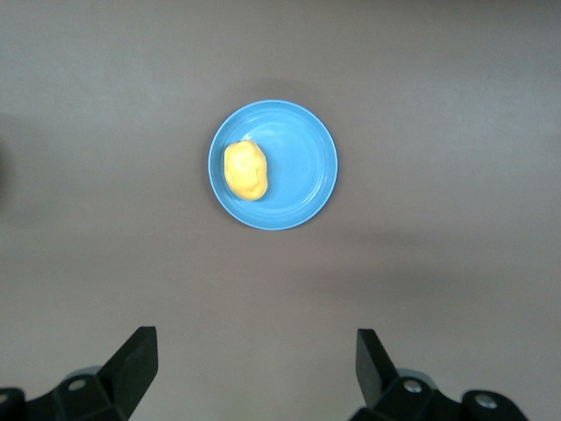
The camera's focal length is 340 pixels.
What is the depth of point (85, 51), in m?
0.51
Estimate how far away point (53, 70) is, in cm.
50.7
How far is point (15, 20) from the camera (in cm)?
49.4
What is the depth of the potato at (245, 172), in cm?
50.1
